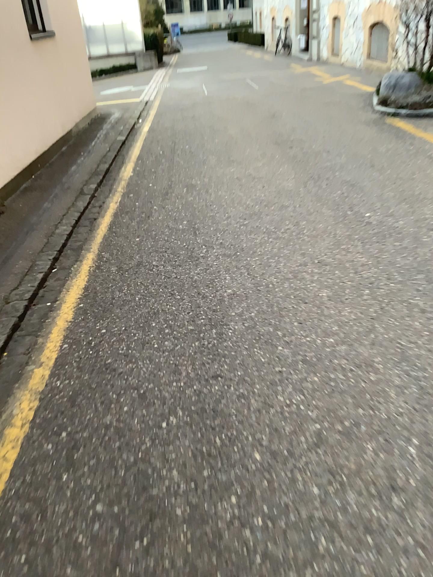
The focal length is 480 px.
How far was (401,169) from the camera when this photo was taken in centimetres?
433

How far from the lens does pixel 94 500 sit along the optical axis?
1.52 m

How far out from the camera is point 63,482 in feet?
5.24

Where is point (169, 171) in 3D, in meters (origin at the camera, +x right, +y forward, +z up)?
(-0.47, 4.93, 1.14)

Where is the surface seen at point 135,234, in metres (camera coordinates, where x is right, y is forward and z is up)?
(-0.59, 3.56, 0.35)

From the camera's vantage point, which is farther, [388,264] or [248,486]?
[388,264]

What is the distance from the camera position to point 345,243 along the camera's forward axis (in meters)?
3.04

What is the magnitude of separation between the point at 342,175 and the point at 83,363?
3.02 m

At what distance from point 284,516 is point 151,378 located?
32.8 inches

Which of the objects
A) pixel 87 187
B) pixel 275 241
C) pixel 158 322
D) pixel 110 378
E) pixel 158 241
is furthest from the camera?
pixel 87 187

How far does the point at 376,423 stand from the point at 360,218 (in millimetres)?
2001

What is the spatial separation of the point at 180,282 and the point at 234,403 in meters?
1.10

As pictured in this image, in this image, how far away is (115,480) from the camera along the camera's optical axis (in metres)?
1.59

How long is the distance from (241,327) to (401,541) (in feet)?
3.87

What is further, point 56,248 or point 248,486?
point 56,248

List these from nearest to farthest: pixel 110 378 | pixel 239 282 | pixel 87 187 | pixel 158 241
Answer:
pixel 110 378
pixel 239 282
pixel 158 241
pixel 87 187

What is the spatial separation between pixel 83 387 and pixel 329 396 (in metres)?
1.01

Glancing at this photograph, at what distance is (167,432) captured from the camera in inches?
68.8

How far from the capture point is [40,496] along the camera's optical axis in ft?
5.11

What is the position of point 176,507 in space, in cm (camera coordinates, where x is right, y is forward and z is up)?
(-12, 147, -69)

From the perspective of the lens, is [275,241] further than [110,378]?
Yes

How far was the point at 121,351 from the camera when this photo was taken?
223 centimetres

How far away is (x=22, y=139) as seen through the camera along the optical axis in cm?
475
